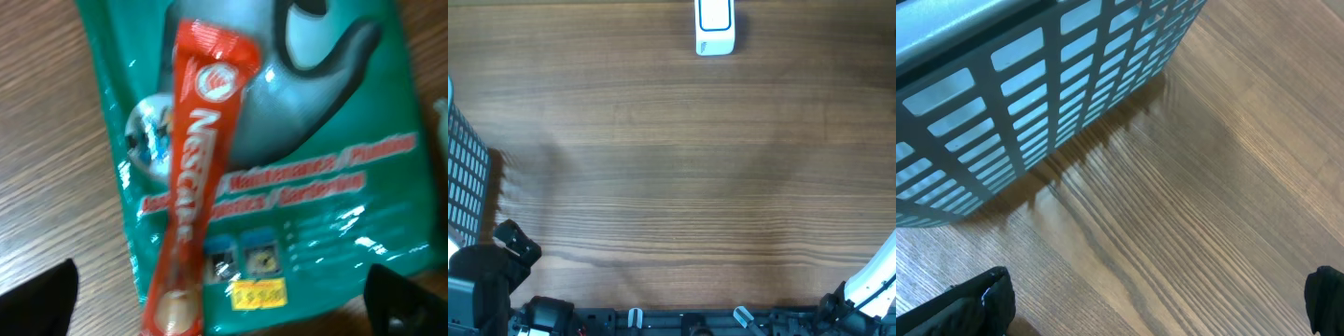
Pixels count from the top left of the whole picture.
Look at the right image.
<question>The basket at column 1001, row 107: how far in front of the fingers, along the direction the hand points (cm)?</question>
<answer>9.8</answer>
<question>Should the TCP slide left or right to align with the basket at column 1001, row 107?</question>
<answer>left</answer>
